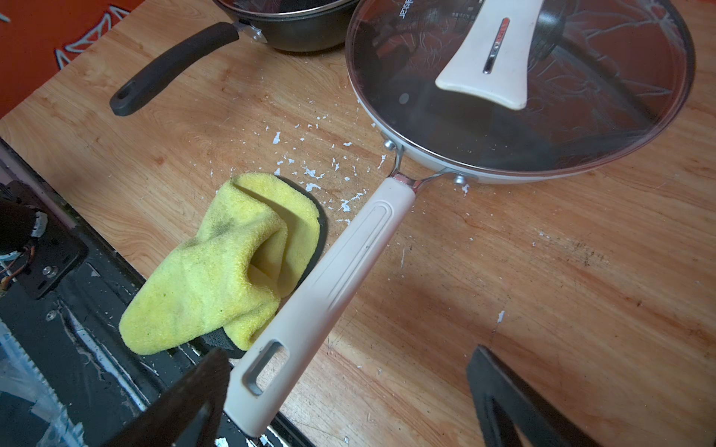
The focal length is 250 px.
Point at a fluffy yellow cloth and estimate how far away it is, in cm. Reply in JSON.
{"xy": [222, 281], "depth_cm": 21.6}
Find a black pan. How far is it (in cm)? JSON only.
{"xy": [297, 25], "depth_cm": 32.1}
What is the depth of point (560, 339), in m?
0.229
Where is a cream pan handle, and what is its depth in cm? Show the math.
Pixel: (299, 328)
Endpoints: (296, 289), (338, 317)
Size in pixels = sqrt((338 - 296)**2 + (317 - 289)**2) = 50 px
Physical size ~ 3.0 cm
Distance from the camera = focal length * physical size / size in pixels = 250 * 3.0 / 50 = 15.0 cm
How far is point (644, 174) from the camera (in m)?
0.275
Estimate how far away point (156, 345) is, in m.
0.246
